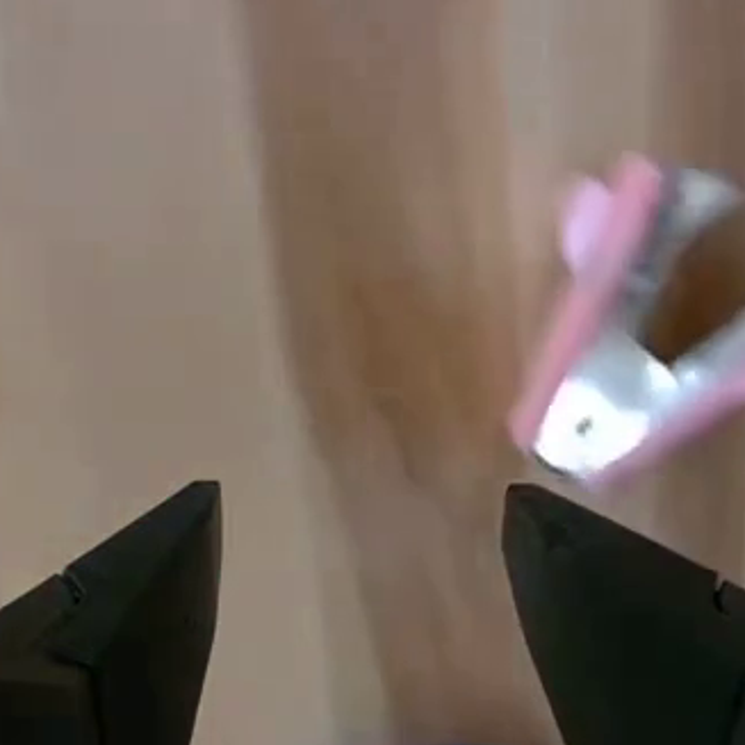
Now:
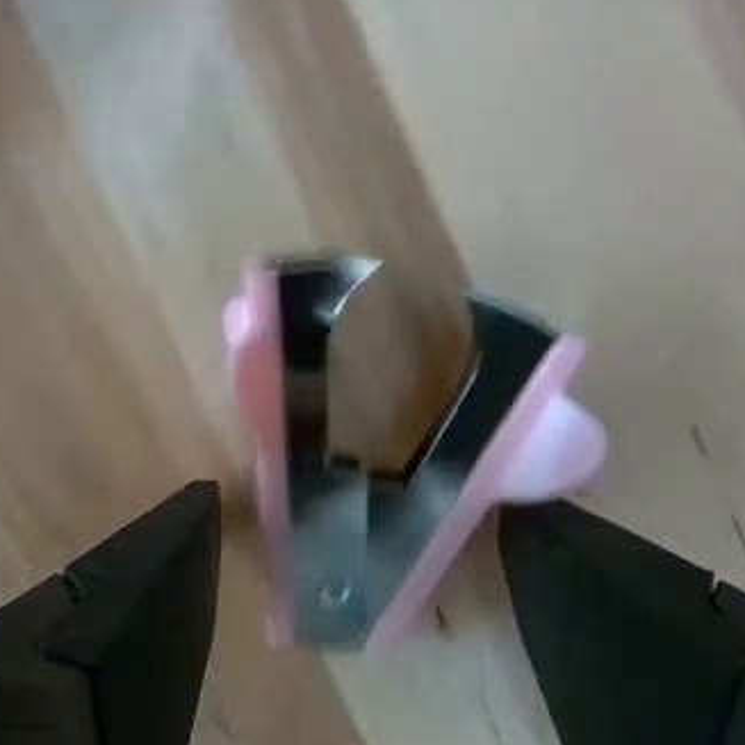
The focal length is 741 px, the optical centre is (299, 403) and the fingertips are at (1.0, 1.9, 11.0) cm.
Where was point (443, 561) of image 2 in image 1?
[689, 431]
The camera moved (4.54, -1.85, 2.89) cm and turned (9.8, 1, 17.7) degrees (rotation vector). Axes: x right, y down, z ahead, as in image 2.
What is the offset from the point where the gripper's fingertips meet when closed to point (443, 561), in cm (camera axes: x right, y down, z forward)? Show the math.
In image 1: (689, 431)
Lens distortion: small
Corrected for the turn = (689, 431) rotated by (-9.8, -1, -17.7) degrees = (685, 438)
Disparity in x = 685 - 443 = 242 px
Pixels from centre = 685 - 299 = 386 px
Depth = (focal length * move right - pixels from centre * move ahead) / disparity = (741 * 4.54 - 386 * 2.89) / 242 = (3364.14 - 1115.54) / 242 = 2248.6 / 242 = 9.3 cm
Right of the camera = (x - centre x) * depth / focal length = (443 - 299) * 9.3 / 741 = 1.8 cm
Down from the camera = (y - centre y) * depth / focal length = (561 - 403) * 9.3 / 741 = 2.0 cm
From the fingertips = (right, down, depth) - fingertips = (1.8, 2.0, 9.3) - (1.0, 1.9, 11.0) = (0.8, 0.1, -1.7) cm
Between the fingers? yes
